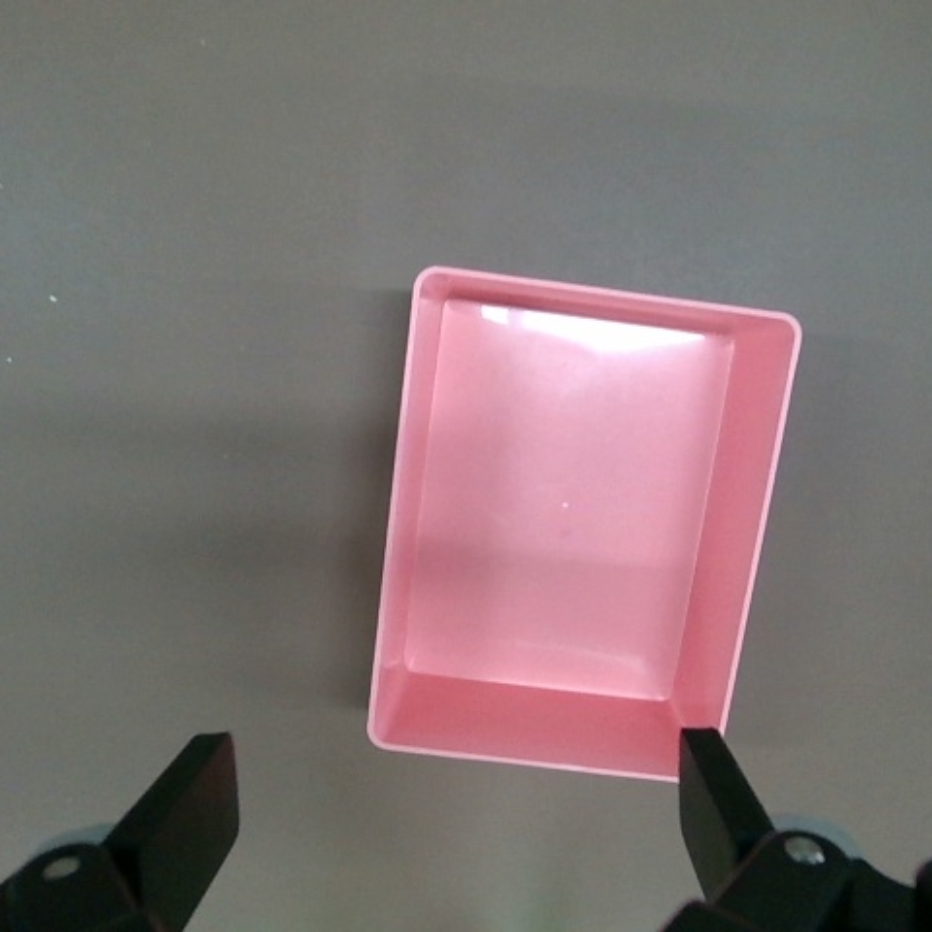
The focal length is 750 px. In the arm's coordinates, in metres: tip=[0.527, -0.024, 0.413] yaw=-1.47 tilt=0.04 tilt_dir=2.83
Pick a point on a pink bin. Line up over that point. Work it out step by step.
Pink bin: pixel (748, 525)
Where the gripper would land: (497, 462)
Offset right in the image ≈ 0.168 m
Offset up in the image ≈ -0.034 m
Image right, in the arm's axes = (cos(yaw), sin(yaw)) = (cos(-1.47), sin(-1.47)) = (0.101, -0.995)
Image up, in the arm's axes = (-sin(yaw), cos(yaw)) = (0.995, 0.101)
Move = offset right · image right + offset up · image up = 0.168 · (0.101, -0.995) + (-0.034) · (0.995, 0.101) = (-0.017, -0.171) m
New position = tip + move = (0.527, -0.024) + (-0.017, -0.171) = (0.510, -0.195) m
Length of the move = √((-0.017)² + (-0.171)²) = 0.172 m
Already lined up (within 0.02 m)? 0.172 ≥ 0.02, so no
